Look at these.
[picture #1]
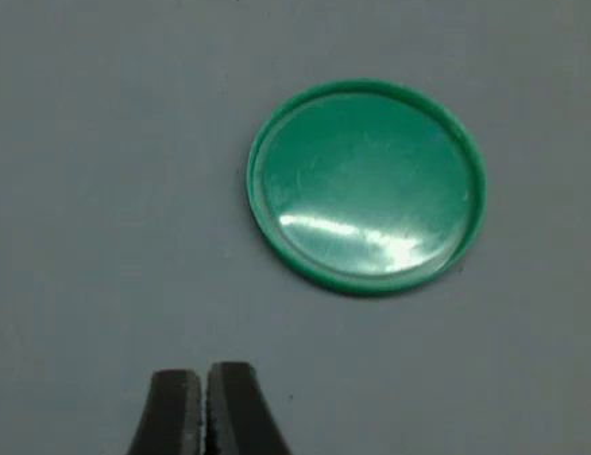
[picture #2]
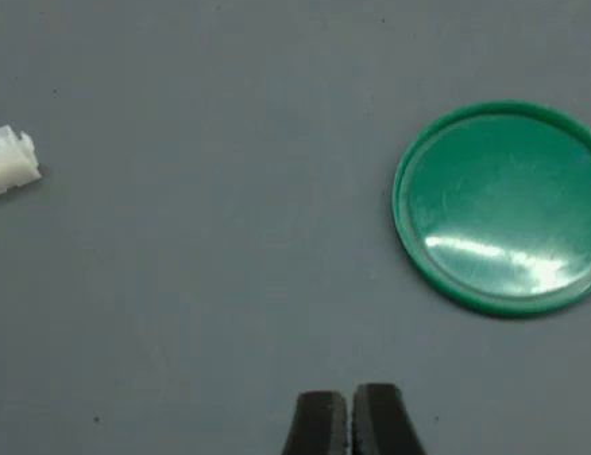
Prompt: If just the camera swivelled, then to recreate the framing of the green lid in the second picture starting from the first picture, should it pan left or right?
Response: left

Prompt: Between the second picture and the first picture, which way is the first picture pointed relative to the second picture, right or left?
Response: right

